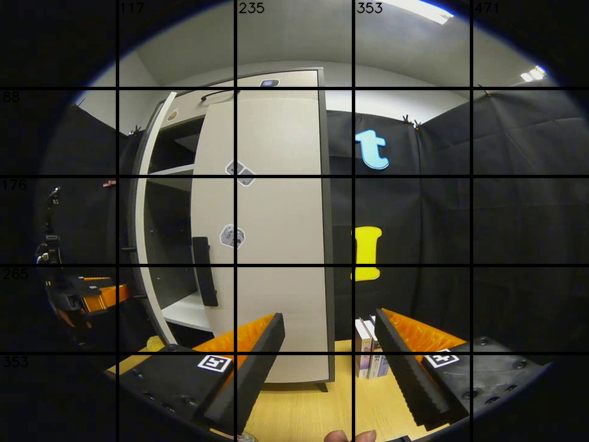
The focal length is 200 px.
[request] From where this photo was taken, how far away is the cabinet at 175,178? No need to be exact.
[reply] approx. 50cm
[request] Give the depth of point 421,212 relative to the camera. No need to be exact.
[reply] approx. 104cm
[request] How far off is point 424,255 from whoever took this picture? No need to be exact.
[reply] approx. 98cm
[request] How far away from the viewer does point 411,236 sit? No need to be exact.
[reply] approx. 104cm
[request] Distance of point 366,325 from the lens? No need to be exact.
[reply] approx. 58cm
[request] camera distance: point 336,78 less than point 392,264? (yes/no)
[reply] no
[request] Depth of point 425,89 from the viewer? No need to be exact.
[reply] approx. 149cm
